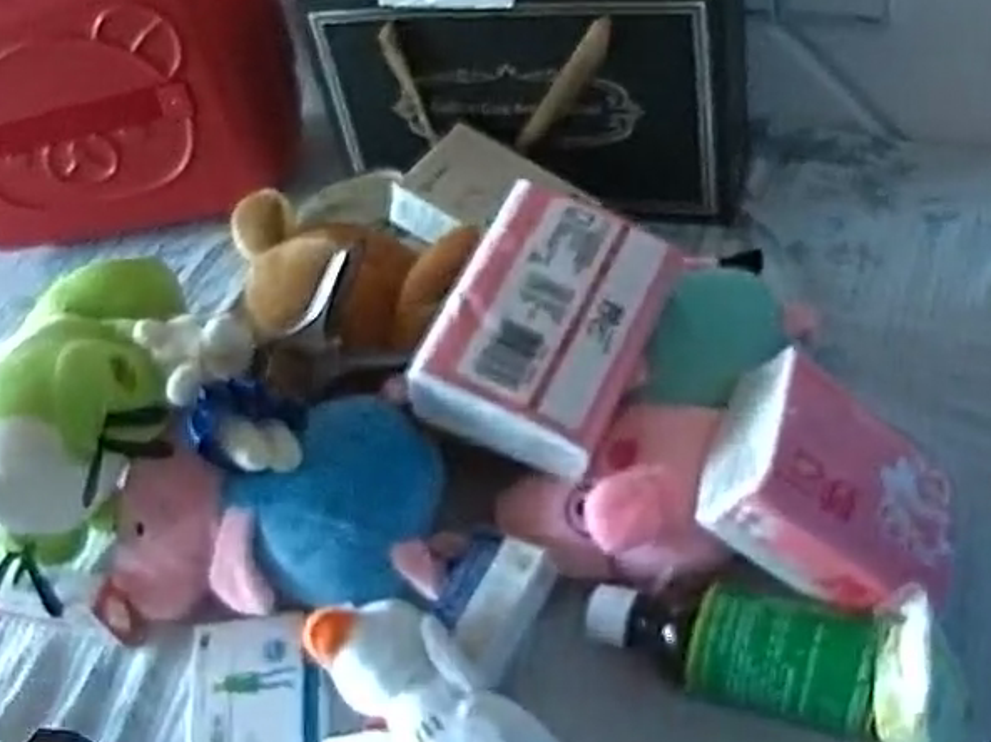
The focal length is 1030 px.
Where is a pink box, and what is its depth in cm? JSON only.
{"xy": [814, 492], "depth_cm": 42.4}
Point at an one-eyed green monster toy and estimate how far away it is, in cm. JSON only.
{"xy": [62, 401], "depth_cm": 47.3}
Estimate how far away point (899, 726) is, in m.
0.380
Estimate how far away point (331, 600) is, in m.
0.493
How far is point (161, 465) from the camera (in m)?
0.511
